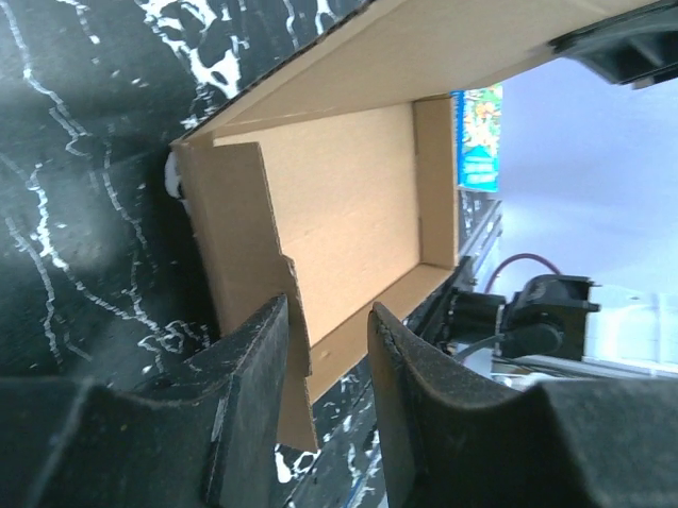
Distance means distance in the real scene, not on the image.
Q1. need distance the point at <403, 235> to the point at <527, 65>
No need to be exact.
A1. Somewhere around 136mm.

Q2. Looking at this photo, what's the depth of the point at <392, 148>? No need to be exact.
A2. That's 288mm.

Q3. What's the range from the camera to the point at <533, 63>? No need to be exact.
A3. Estimated at 250mm.

Q4. So which is further, the point at <639, 145> or the point at <403, 235>?
A4. The point at <639, 145> sits farther back.

Q5. Judging from the image, how far is the point at <639, 145> from the point at <392, 148>? No need to be exact.
A5. It's about 484mm.

Q6. camera to the point at <168, 221> distance pls
No need to be exact.
A6. Looks like 169mm.

